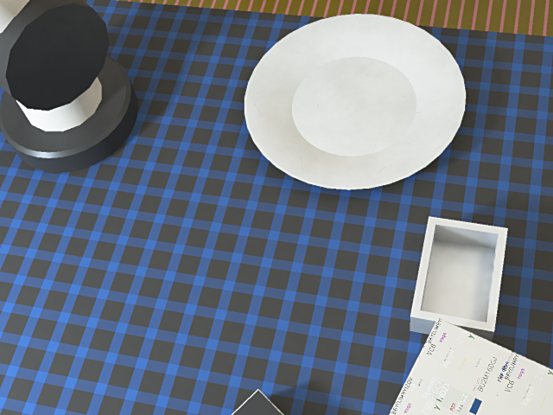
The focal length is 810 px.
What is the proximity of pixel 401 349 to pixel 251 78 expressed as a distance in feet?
1.066

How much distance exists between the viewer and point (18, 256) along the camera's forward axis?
79.3 centimetres

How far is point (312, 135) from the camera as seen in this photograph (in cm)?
81.7

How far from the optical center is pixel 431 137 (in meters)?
0.786

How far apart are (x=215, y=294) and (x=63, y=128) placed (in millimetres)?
236

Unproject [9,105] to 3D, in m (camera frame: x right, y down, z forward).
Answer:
(-0.277, -0.106, 0.847)

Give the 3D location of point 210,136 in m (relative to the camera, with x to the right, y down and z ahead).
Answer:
(-0.068, -0.073, 0.838)

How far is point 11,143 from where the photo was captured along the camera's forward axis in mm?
825

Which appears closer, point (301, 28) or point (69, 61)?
point (69, 61)

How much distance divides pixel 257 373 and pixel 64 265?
0.724ft

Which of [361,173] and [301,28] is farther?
[301,28]

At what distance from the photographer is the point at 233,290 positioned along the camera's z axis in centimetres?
74.4

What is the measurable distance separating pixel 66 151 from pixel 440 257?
37.8 centimetres

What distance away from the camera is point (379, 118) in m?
0.816

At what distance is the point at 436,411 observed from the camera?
601mm

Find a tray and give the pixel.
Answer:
[459,277]

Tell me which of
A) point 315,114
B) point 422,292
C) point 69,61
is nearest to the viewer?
point 422,292

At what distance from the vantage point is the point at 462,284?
0.715m
